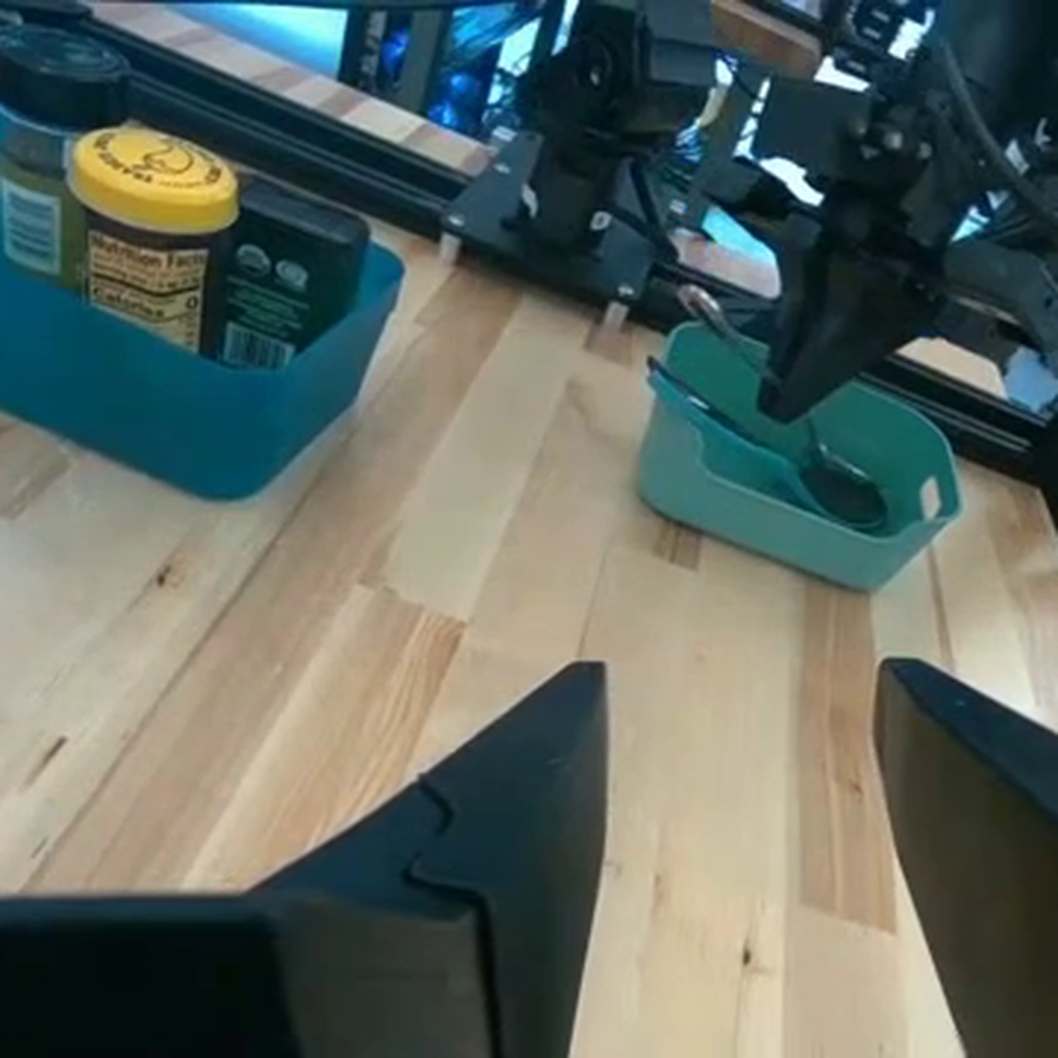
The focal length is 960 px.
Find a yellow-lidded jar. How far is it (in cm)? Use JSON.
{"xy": [157, 192], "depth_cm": 30.1}
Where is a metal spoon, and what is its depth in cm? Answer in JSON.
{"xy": [844, 489], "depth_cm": 51.6}
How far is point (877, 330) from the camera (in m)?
0.416
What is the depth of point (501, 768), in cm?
7.7
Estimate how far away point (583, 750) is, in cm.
8.4
